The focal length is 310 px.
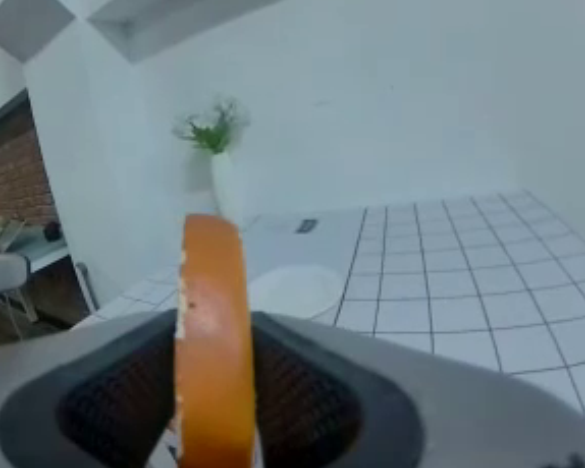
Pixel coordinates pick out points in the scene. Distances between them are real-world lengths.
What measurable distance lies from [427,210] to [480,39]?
382mm

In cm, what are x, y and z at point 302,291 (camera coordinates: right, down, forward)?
(1.6, 8.8, 48.5)

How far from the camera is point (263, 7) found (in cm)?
61.8

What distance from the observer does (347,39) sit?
0.613 metres

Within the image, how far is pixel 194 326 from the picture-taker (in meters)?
0.095

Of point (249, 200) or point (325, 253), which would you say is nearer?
point (325, 253)

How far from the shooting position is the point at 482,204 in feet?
2.097

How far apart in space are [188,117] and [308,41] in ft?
1.136

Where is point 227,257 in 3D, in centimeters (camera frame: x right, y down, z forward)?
(-2.2, 0.9, 10.7)

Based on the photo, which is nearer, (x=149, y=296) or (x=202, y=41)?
(x=149, y=296)

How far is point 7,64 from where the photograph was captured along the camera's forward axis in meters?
0.811

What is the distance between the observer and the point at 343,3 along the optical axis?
57.5 centimetres

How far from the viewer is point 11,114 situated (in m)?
1.072

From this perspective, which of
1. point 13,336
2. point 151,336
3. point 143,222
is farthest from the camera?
point 13,336

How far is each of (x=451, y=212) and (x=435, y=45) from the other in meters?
0.352

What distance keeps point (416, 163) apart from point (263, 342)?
0.690 m

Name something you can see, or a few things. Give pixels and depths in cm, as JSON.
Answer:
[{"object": "bread", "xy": [217, 338], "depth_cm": 9.7}]

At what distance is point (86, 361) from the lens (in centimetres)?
7.0
